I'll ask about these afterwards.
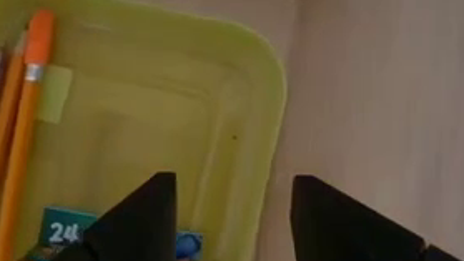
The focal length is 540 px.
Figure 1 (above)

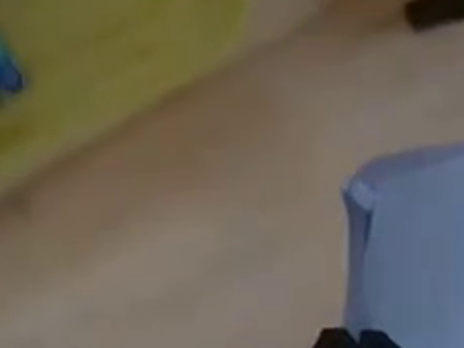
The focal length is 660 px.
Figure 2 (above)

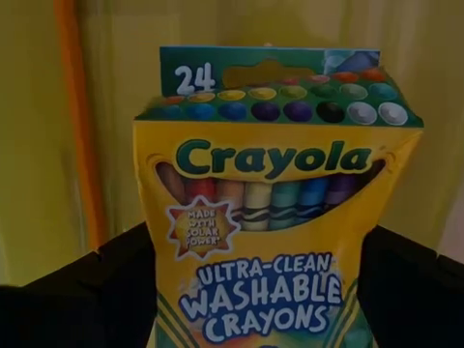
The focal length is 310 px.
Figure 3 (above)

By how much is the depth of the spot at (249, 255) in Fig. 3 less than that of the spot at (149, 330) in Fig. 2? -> 19.0 cm
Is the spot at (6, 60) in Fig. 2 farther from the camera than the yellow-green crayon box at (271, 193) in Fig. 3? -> yep
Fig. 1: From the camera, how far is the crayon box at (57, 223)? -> ~23.3 cm
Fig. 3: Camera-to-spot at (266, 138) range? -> ~7.3 cm
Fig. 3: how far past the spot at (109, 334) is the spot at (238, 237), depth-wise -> ~2.1 cm
